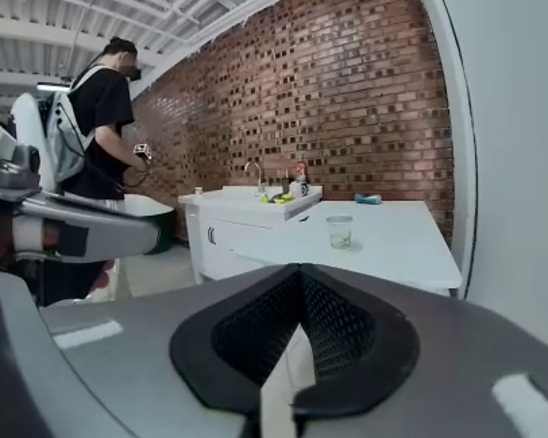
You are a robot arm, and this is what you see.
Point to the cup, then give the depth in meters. (339,232), 0.53 metres
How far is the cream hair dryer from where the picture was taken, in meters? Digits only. not in frame
